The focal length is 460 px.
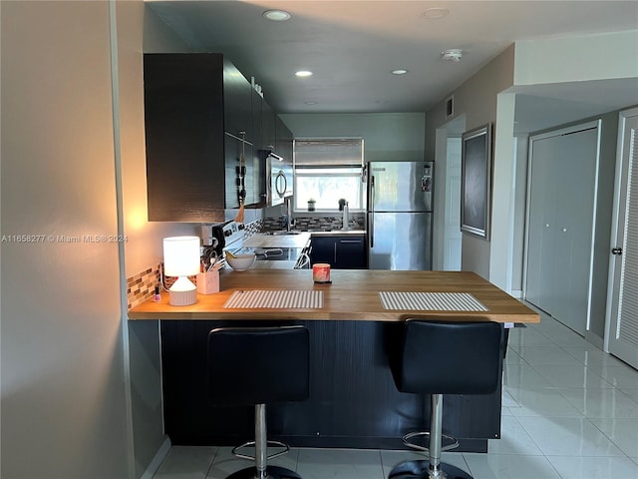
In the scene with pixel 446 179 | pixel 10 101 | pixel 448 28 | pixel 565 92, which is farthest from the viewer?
pixel 446 179

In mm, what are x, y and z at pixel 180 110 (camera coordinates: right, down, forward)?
(-673, -630, 2234)

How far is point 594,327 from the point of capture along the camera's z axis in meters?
4.18

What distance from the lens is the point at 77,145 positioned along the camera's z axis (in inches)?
65.8

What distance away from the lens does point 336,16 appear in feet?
8.27

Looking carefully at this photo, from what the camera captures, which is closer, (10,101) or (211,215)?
(10,101)

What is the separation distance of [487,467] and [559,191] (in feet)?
11.4

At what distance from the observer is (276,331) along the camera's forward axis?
6.16 feet

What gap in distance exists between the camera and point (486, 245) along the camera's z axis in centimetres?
353

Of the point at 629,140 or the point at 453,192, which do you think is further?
the point at 453,192

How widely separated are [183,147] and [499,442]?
2368mm

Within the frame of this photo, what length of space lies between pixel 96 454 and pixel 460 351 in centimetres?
154

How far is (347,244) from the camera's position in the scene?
5801mm

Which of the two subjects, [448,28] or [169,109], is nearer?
[169,109]

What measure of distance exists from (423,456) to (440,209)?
11.8 feet

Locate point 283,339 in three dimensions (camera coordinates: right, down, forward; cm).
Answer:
(-15, 41, 188)

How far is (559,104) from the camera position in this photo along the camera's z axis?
12.1 ft

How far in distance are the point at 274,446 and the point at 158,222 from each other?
1380mm

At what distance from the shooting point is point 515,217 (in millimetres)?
5703

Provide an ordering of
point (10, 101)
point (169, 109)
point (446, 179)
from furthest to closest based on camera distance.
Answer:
point (446, 179)
point (169, 109)
point (10, 101)

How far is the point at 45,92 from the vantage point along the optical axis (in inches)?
58.8

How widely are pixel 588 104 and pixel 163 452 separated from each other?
154 inches

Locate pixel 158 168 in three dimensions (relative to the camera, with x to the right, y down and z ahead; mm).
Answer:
(-794, -352, 2260)
